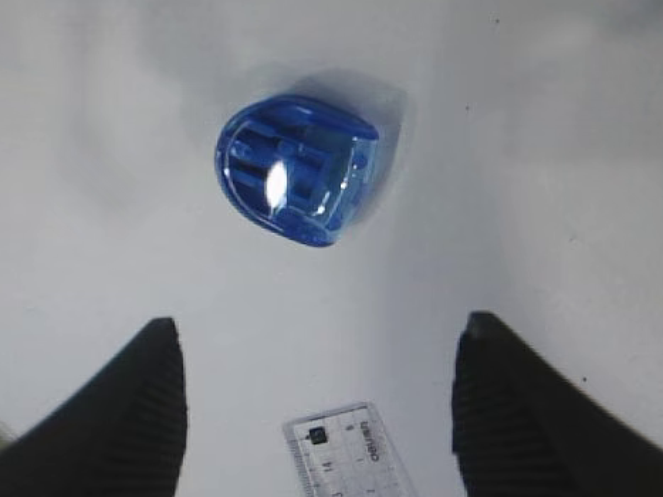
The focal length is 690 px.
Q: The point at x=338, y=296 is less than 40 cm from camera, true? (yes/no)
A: Yes
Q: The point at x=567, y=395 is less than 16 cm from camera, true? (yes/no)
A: Yes
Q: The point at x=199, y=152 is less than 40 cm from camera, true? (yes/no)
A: Yes
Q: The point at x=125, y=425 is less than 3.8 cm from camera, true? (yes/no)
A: No
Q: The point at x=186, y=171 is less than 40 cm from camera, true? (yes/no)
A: Yes
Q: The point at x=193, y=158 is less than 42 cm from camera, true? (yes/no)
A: Yes
